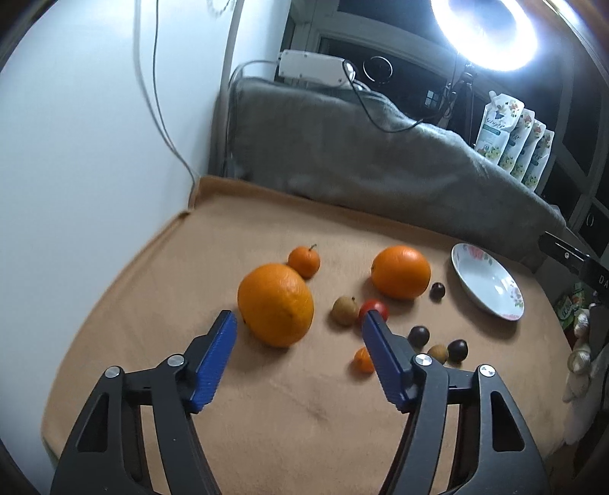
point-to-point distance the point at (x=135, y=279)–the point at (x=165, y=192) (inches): 4.6
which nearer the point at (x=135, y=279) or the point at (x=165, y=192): point at (x=135, y=279)
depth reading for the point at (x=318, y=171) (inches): 13.9
